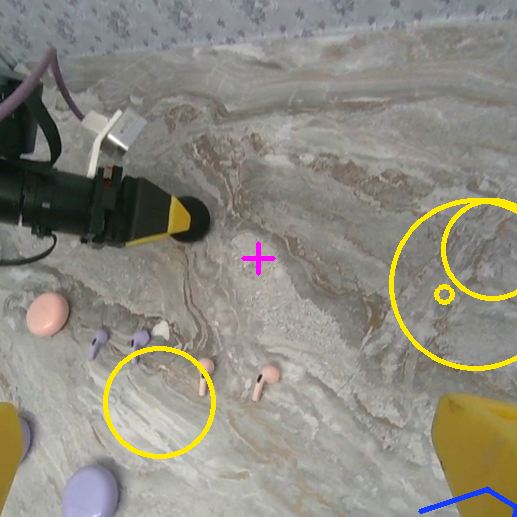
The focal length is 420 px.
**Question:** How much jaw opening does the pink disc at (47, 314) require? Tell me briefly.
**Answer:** About 5.0cm across.

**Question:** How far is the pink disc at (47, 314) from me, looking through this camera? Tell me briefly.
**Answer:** Around 44.9cm.

